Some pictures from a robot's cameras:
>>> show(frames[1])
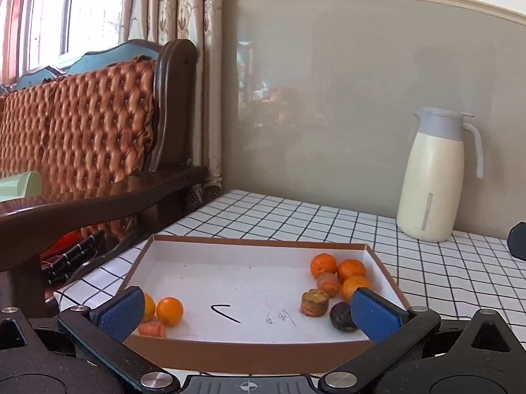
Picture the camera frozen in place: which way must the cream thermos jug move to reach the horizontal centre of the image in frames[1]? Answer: left
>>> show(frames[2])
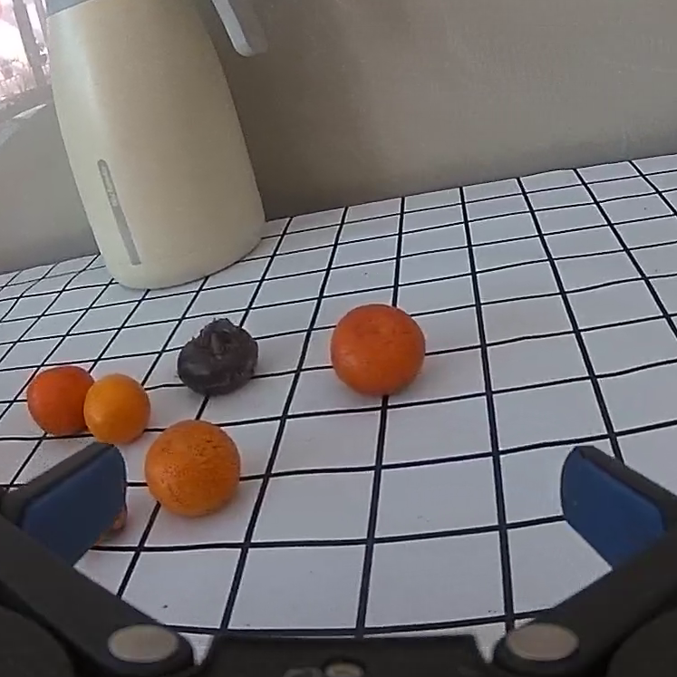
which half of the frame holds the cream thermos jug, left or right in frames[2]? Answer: left
